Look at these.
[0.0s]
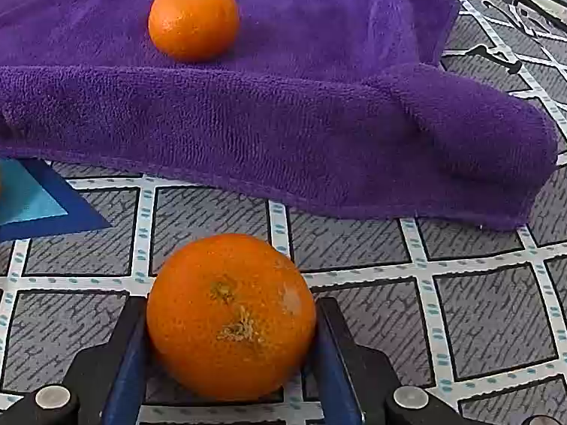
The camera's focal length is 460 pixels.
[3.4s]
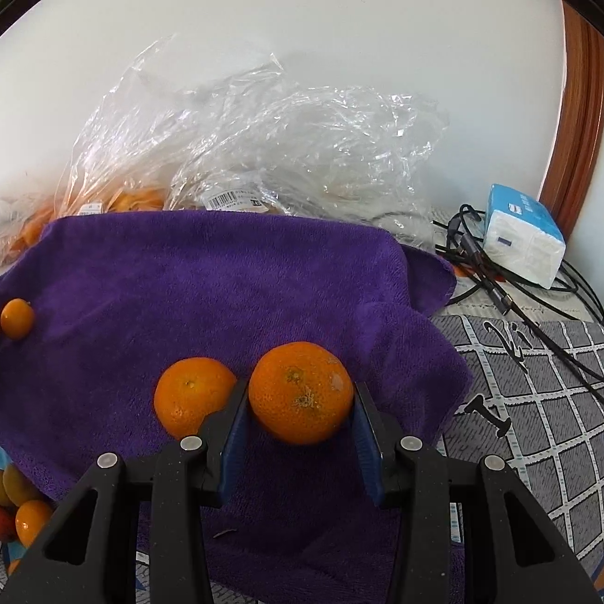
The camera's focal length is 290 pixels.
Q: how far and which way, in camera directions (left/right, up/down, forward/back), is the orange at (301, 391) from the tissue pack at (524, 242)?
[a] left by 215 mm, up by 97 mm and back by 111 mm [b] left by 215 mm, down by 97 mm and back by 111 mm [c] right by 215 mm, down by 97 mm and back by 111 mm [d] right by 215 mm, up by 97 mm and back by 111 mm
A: [b] left by 215 mm, down by 97 mm and back by 111 mm
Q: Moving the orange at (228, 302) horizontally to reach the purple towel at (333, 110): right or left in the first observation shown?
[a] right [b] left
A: [a] right
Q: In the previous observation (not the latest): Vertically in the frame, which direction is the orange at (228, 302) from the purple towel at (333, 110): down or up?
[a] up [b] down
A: [b] down
